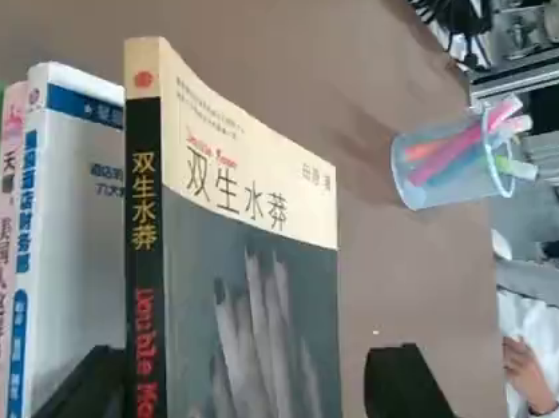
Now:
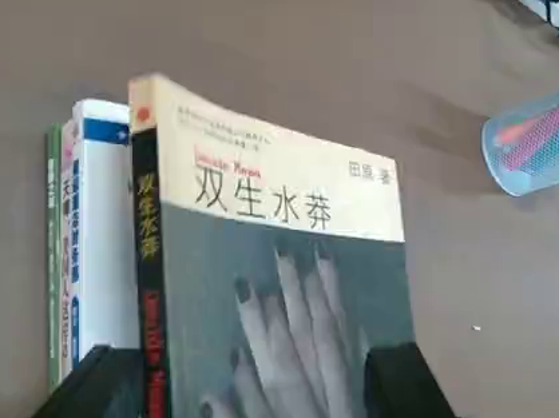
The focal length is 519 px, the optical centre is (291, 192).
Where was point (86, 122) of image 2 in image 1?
[49, 87]
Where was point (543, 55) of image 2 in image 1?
[441, 81]
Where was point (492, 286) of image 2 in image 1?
[389, 293]
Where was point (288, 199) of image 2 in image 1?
[256, 195]
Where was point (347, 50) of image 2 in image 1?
[287, 48]
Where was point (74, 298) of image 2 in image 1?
[19, 291]
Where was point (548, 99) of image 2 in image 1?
[455, 125]
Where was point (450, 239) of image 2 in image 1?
[359, 246]
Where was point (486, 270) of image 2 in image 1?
[385, 278]
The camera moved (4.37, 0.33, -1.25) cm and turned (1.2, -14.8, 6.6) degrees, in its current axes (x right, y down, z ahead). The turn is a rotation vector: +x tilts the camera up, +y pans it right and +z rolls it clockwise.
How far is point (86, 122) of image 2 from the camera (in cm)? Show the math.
Same point in image 1: (49, 87)
Lens distortion: small
With the camera's turn undone = (49, 87) rotated by (-1.2, 14.8, -6.6) degrees = (189, 125)
Disparity in x = 189 − 86 = 103 px
Pixels from centre = 189 − 291 = -102 px
Depth = (focal length × move right − pixels from centre × move ahead) / disparity = (519 × 4.37 − (-102) × (-1.25)) / 103 = (2268.03 − 127.5) / 103 = 2140.53 / 103 = 20.8 cm
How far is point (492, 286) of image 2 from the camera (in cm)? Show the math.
Same point in image 1: (389, 293)
Lens distortion: small
With the camera's turn undone = (389, 293) rotated by (-1.2, 14.8, -6.6) degrees = (552, 293)
Disparity in x = 552 − 492 = 60 px
Pixels from centre = 552 − 291 = 261 px
Depth = (focal length × move right − pixels from centre × move ahead) / disparity = (519 × 4.37 − 261 × (-1.25)) / 60 = (2268.03 − (-326.25)) / 60 = 2594.28 / 60 = 43.2 cm
